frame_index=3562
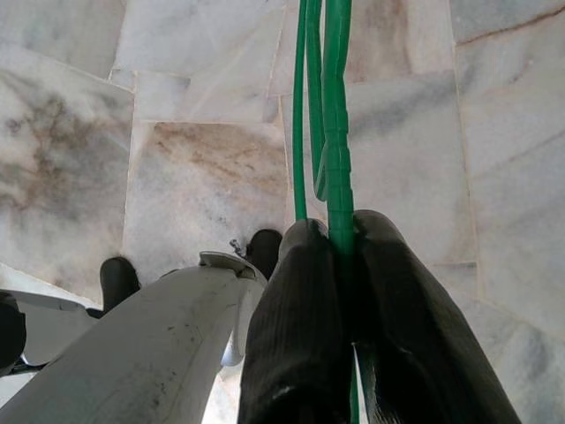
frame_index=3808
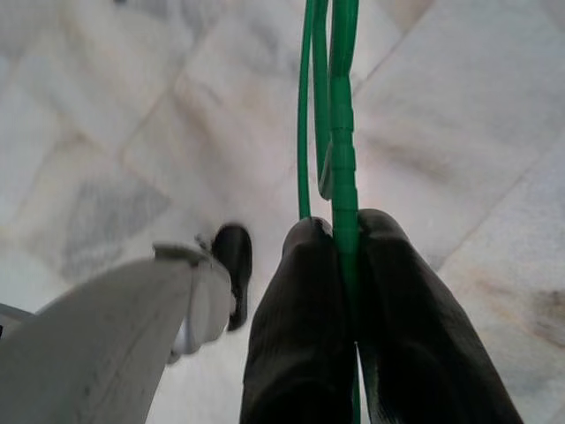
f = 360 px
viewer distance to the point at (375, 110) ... 65 centimetres
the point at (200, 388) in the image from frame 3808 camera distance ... 67 centimetres
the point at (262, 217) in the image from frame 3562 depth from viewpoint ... 67 centimetres
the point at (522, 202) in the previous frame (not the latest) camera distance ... 63 centimetres
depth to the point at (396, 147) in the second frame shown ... 65 centimetres
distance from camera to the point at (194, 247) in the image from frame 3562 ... 68 centimetres
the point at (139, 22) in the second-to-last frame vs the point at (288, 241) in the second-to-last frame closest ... the point at (288, 241) in the second-to-last frame
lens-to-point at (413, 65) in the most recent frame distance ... 65 centimetres
